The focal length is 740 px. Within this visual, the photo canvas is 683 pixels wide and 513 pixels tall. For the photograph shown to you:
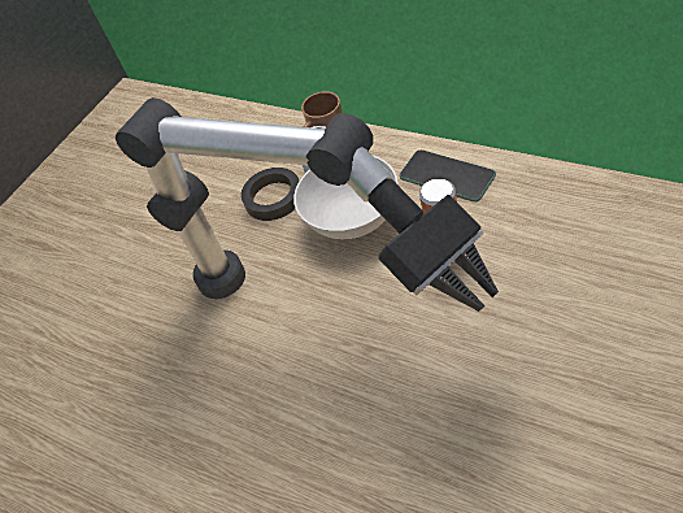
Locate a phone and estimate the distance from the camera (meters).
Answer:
(451, 169), 1.269 meters

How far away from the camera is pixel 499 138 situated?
95.03 inches

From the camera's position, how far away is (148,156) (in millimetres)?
949

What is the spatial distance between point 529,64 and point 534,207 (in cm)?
158.9

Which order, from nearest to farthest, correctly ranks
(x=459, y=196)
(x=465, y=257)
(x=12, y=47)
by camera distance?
(x=465, y=257)
(x=459, y=196)
(x=12, y=47)

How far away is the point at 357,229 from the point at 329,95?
1.088 ft

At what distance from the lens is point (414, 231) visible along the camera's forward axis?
885 mm

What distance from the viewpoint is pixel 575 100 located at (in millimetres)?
2449

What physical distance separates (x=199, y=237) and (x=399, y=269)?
37.5cm

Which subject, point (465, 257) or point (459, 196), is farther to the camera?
point (459, 196)

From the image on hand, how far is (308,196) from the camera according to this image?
1.257 metres

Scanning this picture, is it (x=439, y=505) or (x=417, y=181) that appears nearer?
(x=439, y=505)

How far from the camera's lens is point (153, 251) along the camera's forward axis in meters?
1.307

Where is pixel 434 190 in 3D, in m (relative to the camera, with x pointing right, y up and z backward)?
(0.136, 0.097, -1.075)

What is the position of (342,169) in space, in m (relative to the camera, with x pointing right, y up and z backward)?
(0.001, 0.106, -0.901)

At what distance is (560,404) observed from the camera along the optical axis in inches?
38.26

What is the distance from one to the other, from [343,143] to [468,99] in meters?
1.774

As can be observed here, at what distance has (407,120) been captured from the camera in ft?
8.409
